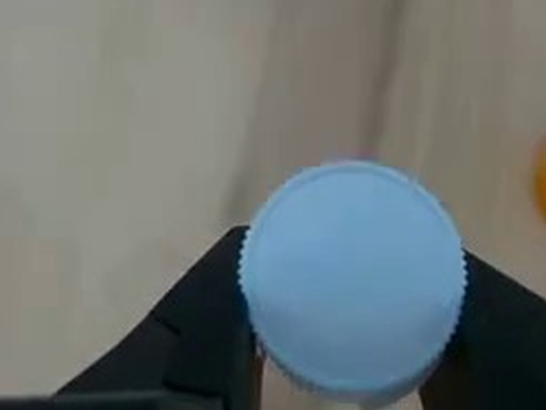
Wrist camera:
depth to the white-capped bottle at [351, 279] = 83 mm
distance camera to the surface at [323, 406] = 259 mm
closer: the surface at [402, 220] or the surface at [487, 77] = the surface at [402, 220]
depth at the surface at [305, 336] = 83 mm
